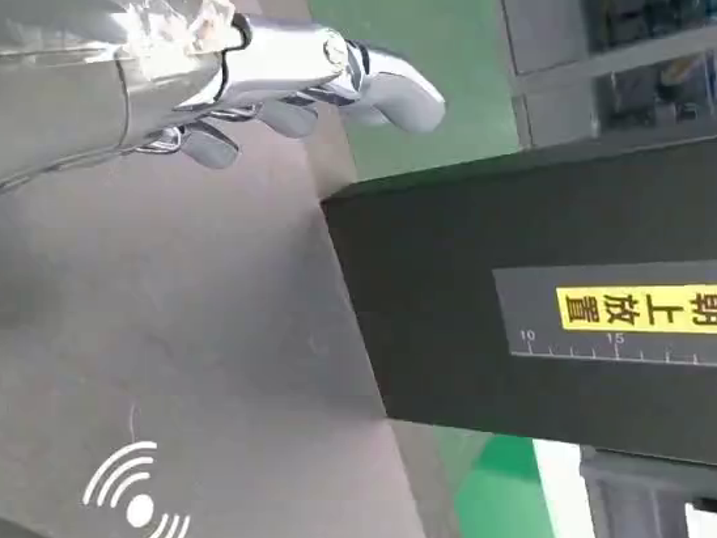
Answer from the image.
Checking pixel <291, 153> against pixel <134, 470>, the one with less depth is pixel <134, 470>.
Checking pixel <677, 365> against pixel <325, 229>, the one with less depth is pixel <677, 365>.
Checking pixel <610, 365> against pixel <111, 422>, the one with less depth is pixel <111, 422>.
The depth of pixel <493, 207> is 25.7 centimeters.
